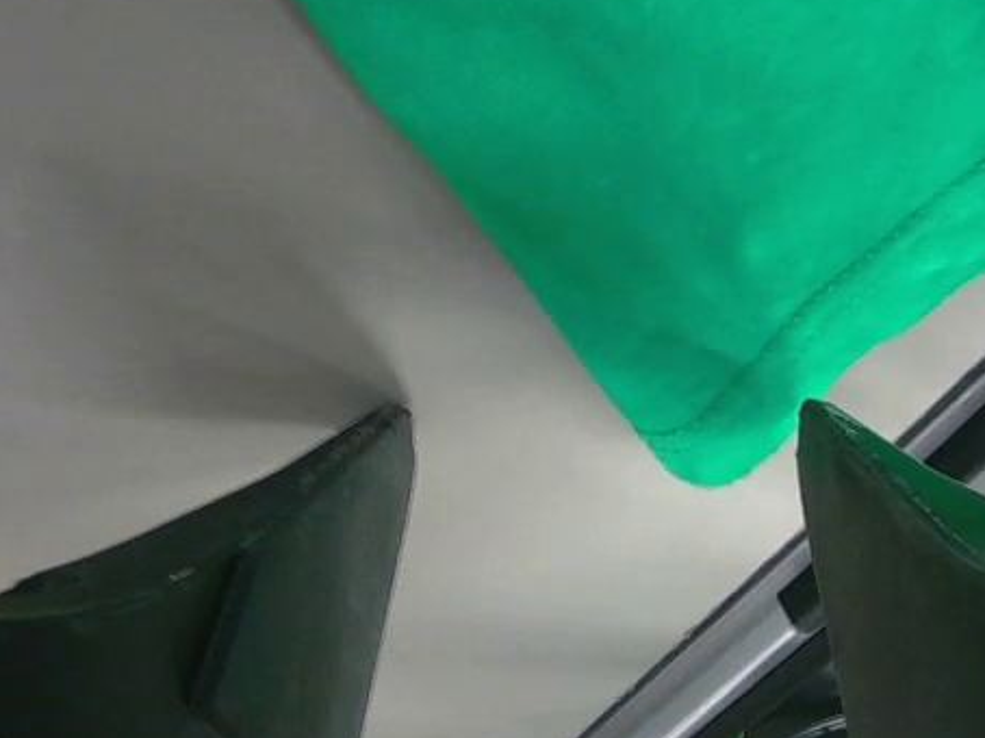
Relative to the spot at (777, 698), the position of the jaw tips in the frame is higher.
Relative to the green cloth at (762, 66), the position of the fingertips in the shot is lower.
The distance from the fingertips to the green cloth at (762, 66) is 6.6 cm.
